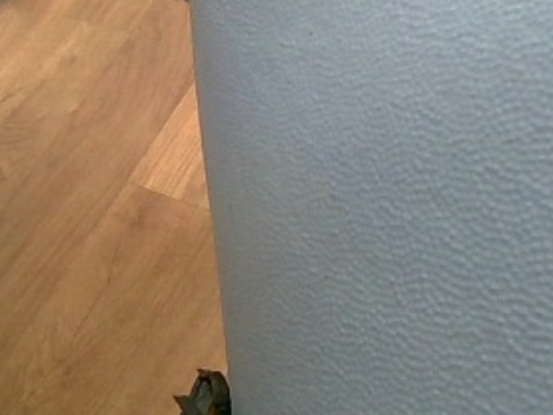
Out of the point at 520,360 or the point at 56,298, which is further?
the point at 56,298

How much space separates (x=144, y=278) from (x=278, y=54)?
0.678 metres

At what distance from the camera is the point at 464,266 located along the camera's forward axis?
0.063 meters

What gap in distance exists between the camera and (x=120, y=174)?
81.2cm

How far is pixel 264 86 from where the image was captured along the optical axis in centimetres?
7.4

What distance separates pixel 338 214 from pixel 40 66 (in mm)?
935

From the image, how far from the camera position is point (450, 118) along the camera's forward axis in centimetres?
6.4

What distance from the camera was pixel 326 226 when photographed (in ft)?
0.226

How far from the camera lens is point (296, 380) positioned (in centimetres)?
7.3

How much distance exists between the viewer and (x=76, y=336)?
71.6 cm

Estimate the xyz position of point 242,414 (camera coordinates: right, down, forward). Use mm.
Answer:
(-4, 21, 82)

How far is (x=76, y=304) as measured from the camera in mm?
736

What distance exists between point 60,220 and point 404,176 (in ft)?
2.516

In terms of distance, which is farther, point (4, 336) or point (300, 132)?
point (4, 336)

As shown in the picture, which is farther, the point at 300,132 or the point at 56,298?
the point at 56,298

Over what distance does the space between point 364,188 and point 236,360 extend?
2.6 cm

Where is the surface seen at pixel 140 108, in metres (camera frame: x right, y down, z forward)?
(-0.148, -0.107, 0.858)

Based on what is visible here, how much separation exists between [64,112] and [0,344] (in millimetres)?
285

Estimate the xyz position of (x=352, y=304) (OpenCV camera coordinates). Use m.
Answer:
(0.006, 0.008, 0.068)

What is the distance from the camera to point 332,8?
0.228 ft
